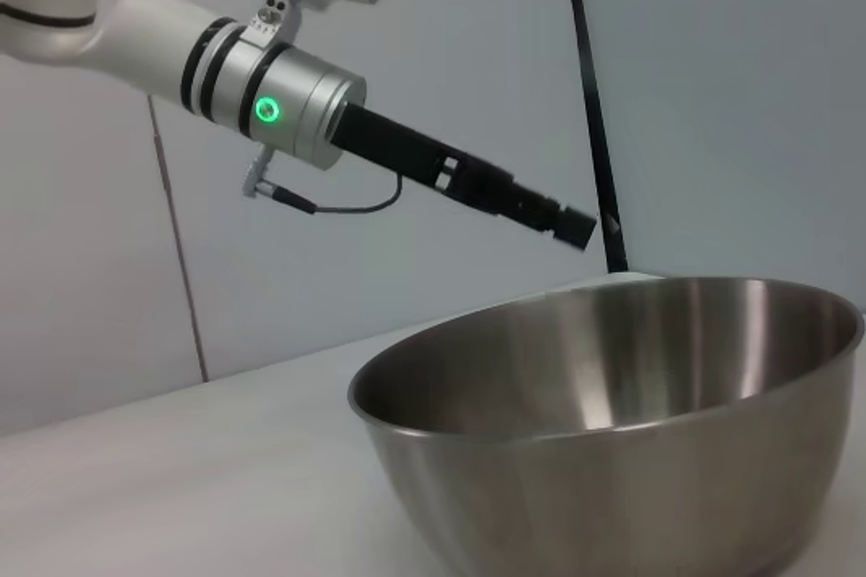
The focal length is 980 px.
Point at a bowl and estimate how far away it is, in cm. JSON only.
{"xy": [646, 430], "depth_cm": 32.3}
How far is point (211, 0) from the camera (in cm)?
80.5
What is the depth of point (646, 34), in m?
0.889
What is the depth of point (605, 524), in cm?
33.5
